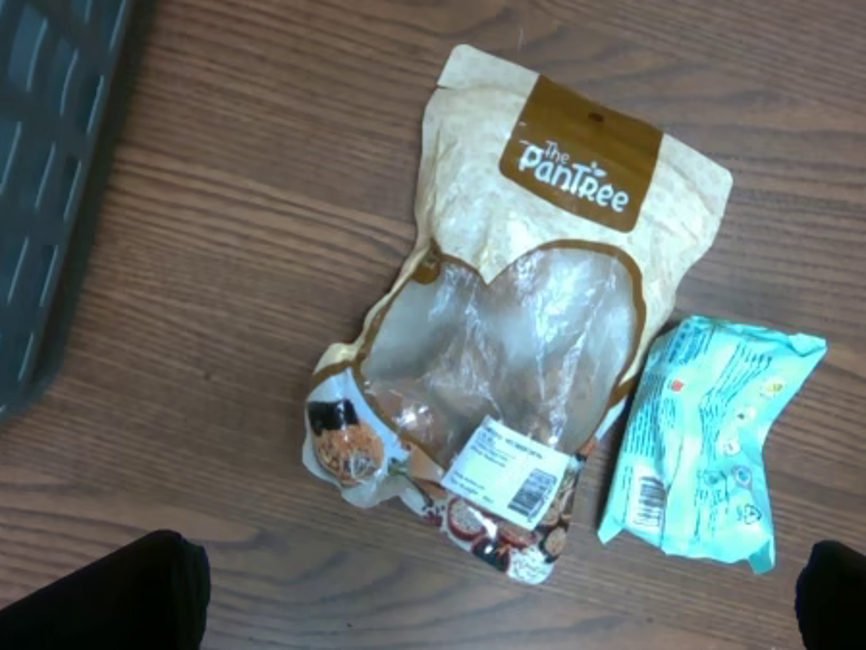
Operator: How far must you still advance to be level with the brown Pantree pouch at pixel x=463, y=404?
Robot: Around 166 mm to go.
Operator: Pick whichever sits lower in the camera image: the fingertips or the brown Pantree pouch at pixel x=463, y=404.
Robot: In the camera image, the fingertips appear lower than the brown Pantree pouch at pixel x=463, y=404.
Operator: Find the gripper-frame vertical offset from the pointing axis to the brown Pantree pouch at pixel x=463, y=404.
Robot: It's 72 mm down.
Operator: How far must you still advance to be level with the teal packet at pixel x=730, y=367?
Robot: Around 182 mm to go.
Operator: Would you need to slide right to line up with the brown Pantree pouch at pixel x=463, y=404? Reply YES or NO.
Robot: NO
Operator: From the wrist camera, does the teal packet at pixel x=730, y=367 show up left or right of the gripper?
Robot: The teal packet at pixel x=730, y=367? right.
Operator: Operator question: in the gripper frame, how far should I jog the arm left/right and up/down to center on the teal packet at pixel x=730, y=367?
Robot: Go 106 mm right and 62 mm down.
